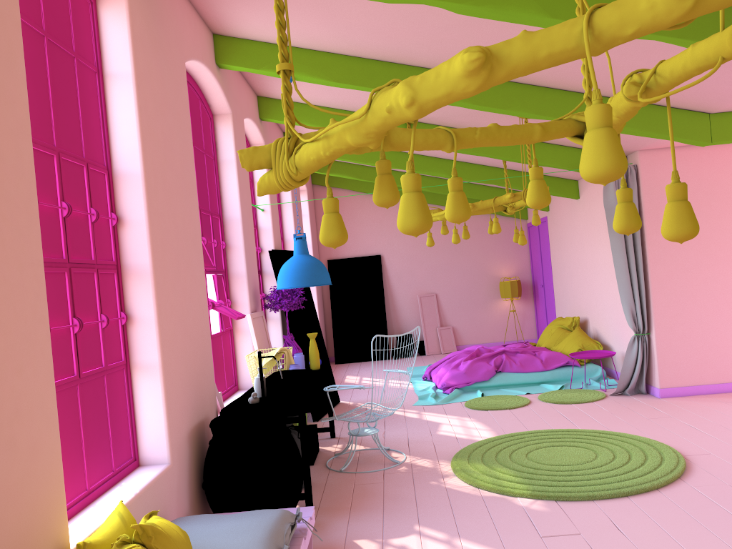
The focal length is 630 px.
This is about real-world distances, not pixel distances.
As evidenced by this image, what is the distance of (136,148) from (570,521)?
12.0 feet

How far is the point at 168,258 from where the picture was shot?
4.14m

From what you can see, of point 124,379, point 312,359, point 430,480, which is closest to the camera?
point 124,379

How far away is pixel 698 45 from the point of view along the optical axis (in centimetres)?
162

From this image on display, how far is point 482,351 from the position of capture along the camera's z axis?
9.89 meters

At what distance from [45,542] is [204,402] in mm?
2188

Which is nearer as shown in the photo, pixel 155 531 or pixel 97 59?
pixel 155 531

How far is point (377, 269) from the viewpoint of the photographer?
13503 millimetres

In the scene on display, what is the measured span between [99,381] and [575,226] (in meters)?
8.32

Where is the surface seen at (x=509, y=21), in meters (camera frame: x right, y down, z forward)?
(0.89, -1.62, 3.94)

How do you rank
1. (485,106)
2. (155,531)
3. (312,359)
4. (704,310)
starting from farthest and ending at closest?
(704,310), (312,359), (485,106), (155,531)

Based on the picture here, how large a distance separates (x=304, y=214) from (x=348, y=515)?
8.58 metres

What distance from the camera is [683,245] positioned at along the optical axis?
7.45 m

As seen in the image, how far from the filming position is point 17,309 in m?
2.41

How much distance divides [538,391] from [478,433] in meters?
2.20

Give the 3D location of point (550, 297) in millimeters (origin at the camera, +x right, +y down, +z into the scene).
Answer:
(3541, 291, 12147)

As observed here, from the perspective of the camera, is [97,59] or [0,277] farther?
[97,59]

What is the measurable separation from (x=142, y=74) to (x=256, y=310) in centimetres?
318

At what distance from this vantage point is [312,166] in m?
2.18

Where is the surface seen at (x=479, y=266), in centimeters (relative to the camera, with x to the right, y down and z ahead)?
(242, -32, 1352)

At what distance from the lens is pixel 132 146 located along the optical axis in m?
3.86

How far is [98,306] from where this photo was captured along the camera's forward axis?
11.6 ft

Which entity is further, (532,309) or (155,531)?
(532,309)
